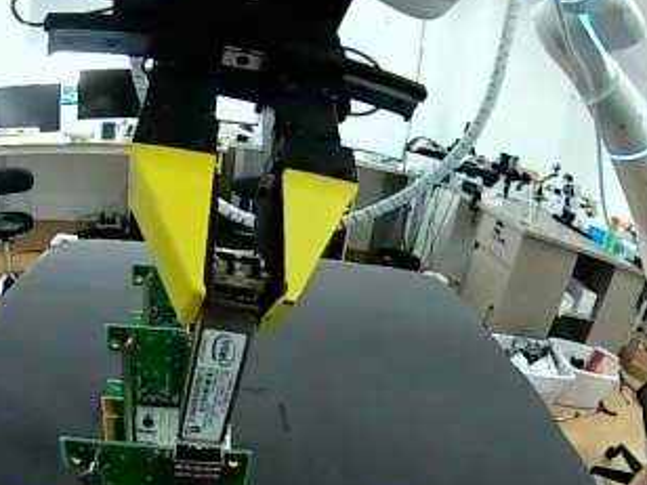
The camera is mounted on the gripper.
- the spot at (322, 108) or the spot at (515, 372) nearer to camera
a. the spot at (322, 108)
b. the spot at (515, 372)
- a. the spot at (322, 108)
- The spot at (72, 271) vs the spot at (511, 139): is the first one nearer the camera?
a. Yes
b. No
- a. Yes
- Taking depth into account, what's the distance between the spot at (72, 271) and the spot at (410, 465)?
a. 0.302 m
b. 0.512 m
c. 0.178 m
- b. 0.512 m
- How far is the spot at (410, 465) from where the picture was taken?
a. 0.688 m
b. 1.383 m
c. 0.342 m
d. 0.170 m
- c. 0.342 m
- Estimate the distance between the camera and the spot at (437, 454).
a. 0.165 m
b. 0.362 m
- b. 0.362 m
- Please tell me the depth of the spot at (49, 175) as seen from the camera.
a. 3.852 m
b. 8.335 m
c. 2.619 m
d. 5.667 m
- c. 2.619 m
